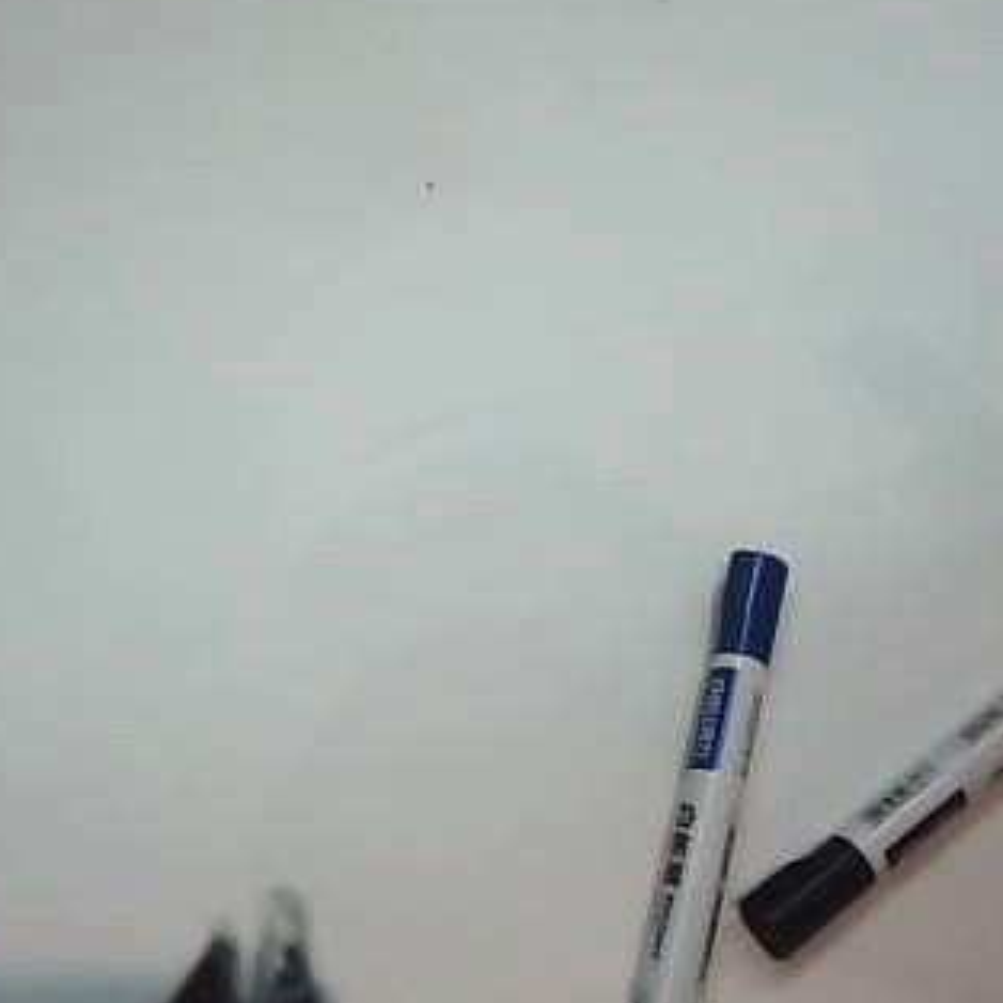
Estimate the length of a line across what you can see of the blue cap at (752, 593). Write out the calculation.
Actual span: about 2.8 cm
Edges: (741, 650), (760, 553)
Span in the image = sqrt((760 - 741)^2 + (650 - 553)^2) = 99 px
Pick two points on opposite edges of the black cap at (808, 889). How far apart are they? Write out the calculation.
Actual span: about 3.2 cm
Edges: (757, 934), (854, 851)
Span in the image = sqrt((854 - 757)^2 + (934 - 851)^2) = 128 px
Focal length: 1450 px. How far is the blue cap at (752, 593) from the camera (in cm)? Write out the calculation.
Depth = focal length * actual span / span in the image = 1450 * 2.8 / 99 = 41.0 cm
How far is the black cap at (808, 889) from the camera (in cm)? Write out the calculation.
Depth = focal length * actual span / span in the image = 1450 * 3.2 / 128 = 36.2 cm
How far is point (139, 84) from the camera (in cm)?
49.0
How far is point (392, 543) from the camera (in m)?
0.412
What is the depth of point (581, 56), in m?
0.503
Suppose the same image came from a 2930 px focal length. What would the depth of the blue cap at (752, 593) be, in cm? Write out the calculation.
Depth = focal length * actual span / span in the image = 2930 * 2.8 / 99 = 82.9 cm
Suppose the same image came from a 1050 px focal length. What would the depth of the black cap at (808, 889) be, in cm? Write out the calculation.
Depth = focal length * actual span / span in the image = 1050 * 3.2 / 128 = 26.2 cm
